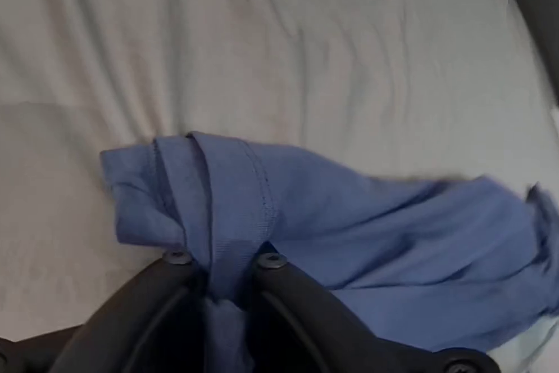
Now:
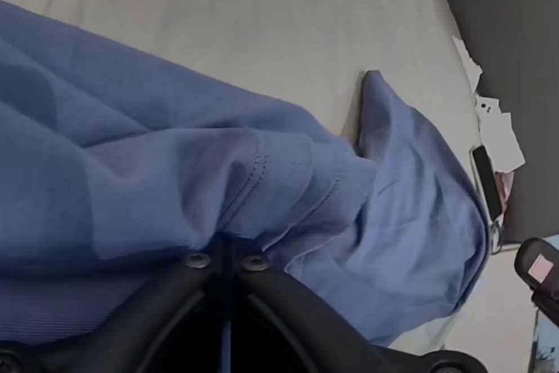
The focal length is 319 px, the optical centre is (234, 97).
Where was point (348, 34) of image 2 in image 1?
[499, 136]
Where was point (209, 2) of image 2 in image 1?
[454, 136]
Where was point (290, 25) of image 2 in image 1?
[479, 140]
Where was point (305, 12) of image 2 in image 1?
[483, 128]
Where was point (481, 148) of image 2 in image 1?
out of view
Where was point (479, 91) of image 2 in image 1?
out of view
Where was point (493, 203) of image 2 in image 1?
out of view
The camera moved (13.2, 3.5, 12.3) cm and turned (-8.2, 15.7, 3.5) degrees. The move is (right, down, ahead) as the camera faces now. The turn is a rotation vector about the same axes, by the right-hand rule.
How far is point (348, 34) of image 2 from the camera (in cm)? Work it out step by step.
In image 1: (499, 136)
Lens distortion: too large to triangulate
Depth ~ 25.2 cm
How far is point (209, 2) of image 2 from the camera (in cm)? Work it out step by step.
In image 1: (454, 136)
Lens distortion: too large to triangulate
Depth ~ 15.6 cm
